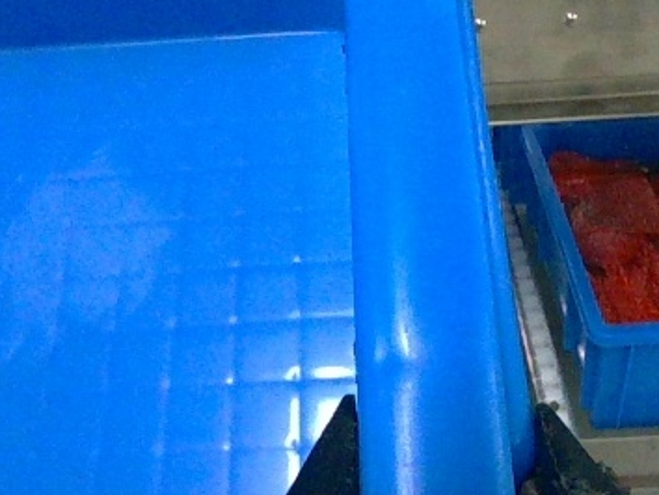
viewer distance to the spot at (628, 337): 0.805 metres
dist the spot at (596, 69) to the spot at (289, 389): 0.396 metres
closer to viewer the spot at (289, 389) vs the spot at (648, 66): The spot at (289, 389)
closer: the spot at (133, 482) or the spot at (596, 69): The spot at (133, 482)
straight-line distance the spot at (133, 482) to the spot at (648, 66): 0.461 metres
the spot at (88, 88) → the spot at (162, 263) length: 0.085 metres
